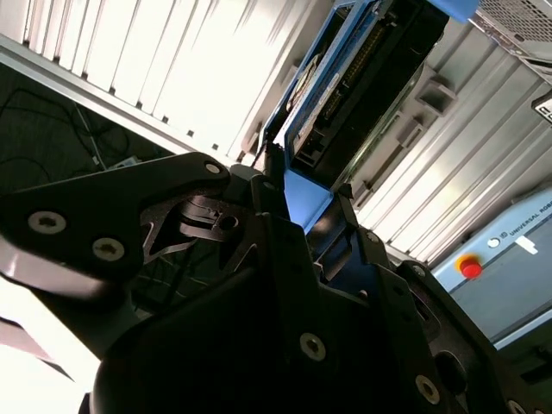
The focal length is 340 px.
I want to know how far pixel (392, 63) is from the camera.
The depth is 12.6 centimetres.
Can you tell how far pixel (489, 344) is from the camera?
9.7 centimetres.
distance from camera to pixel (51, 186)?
Somewhere near 7.4 centimetres.
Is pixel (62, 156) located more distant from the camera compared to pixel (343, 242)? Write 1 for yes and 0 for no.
1
